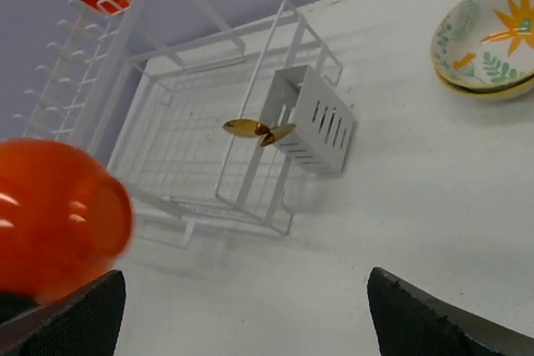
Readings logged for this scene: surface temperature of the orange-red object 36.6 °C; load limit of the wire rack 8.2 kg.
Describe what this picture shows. A robot's gripper is above a pale surface with a white wire dish rack, a slotted white holder with gold-coloured items sticking out, a shiny orange-red rounded object on the left and patterned bowls at the upper right.
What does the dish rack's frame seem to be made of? White-coated metal wire
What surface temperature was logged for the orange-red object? The logged surface temperature of the orange-red object is 36.6 °C.
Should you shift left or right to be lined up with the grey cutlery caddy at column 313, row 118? right
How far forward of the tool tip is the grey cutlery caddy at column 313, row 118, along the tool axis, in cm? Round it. around 30 cm
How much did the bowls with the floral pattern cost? The photo doesn't show what the bowls cost, so I can't tell.
